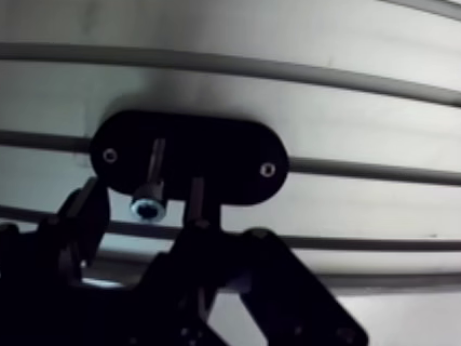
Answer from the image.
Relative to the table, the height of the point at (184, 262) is 4.5 in.
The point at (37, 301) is 5.3 in above the table.
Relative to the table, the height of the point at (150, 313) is 5.5 in.
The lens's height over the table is 8.2 in.
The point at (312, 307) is 5.2 in above the table.
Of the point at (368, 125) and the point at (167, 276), the point at (368, 125) is lower.
